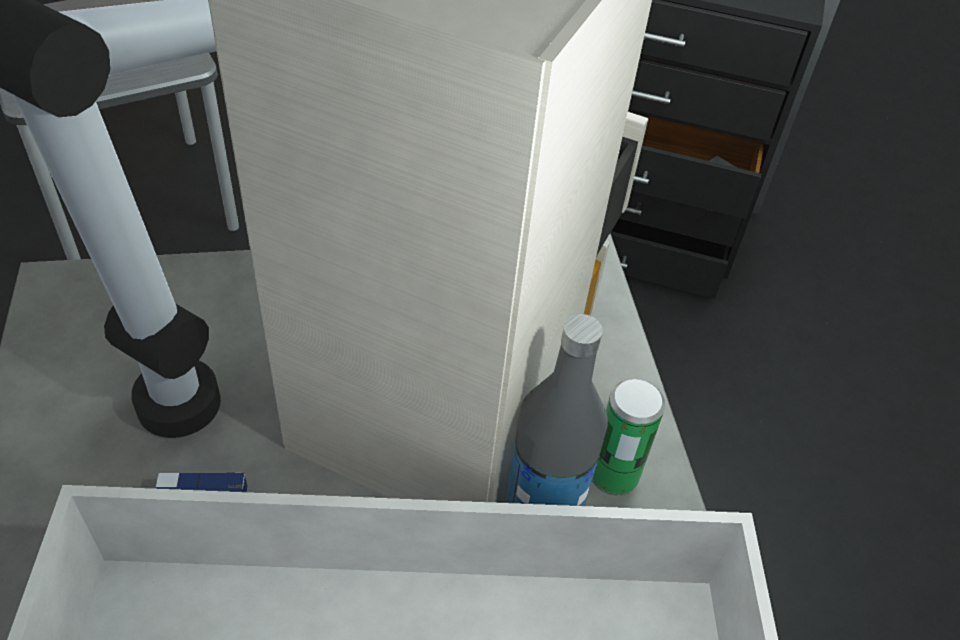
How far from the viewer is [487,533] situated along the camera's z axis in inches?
32.69

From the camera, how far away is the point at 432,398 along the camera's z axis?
78.7 centimetres

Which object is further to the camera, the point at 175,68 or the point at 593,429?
the point at 175,68

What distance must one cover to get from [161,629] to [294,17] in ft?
1.848

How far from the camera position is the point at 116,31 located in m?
0.704

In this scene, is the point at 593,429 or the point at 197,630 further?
the point at 197,630

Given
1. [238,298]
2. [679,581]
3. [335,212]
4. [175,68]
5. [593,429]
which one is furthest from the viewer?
[175,68]

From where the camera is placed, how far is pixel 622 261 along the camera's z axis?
2240 millimetres

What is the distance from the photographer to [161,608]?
0.848m

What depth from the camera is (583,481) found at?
81.5 centimetres

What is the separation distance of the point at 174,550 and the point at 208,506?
0.094m

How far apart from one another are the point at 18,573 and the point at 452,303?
0.512 meters

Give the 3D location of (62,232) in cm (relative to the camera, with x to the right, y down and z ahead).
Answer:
(-95.0, -19.9, 210.7)

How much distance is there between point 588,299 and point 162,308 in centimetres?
46.0

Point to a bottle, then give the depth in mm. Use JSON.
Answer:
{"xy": [561, 425], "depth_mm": 759}

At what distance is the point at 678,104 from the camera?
2.013 m

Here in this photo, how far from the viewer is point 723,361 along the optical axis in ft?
7.063

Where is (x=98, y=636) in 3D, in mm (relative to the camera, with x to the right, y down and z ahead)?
(-341, 283, 828)
